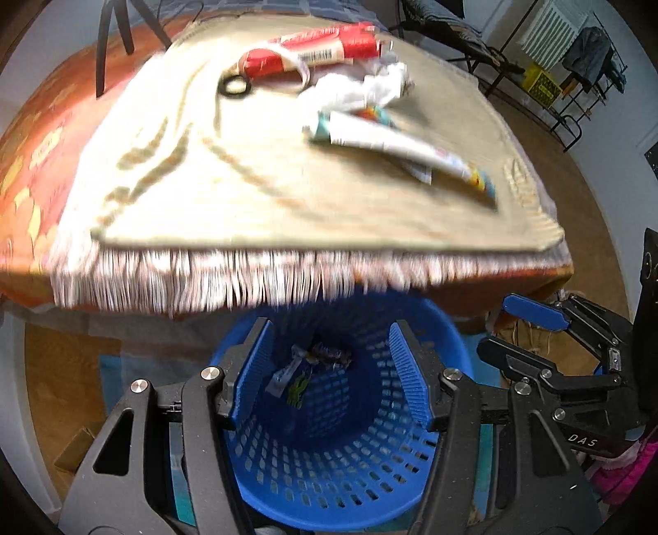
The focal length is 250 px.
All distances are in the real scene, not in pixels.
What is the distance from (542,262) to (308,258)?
292 mm

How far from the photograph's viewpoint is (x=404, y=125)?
0.750 ft

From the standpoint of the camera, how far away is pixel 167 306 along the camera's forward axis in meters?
0.130

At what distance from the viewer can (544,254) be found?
242mm

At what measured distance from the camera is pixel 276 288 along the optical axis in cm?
14.2

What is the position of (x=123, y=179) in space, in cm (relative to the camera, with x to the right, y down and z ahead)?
(-14.7, -5.8, 13.0)

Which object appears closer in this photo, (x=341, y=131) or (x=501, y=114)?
(x=341, y=131)

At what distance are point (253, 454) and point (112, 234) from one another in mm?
237

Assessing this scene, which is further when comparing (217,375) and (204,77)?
(204,77)

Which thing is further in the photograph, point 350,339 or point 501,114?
point 501,114

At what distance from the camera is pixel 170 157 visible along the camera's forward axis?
5.83 inches

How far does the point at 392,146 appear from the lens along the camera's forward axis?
0.176 metres

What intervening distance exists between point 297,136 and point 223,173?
0.067 meters

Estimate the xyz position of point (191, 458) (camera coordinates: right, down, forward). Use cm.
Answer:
(-3.3, 4.7, 3.9)

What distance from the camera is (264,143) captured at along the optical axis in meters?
0.175

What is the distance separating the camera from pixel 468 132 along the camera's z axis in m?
0.272

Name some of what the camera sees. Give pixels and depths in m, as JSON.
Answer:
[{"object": "fringed mat", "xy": [254, 197], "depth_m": 0.157}]

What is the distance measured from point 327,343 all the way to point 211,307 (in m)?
0.305
